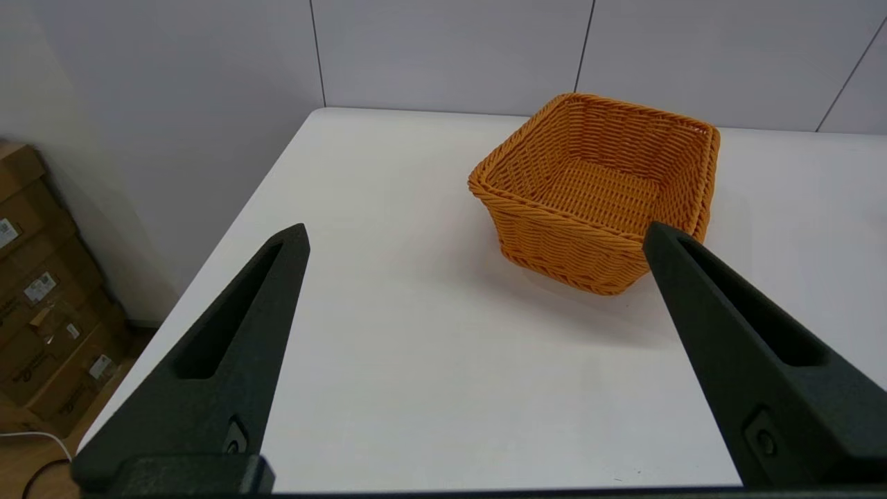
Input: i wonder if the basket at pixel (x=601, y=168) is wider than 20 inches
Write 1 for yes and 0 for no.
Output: 0
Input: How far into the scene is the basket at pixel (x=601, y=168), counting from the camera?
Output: The depth is 59.3 centimeters.
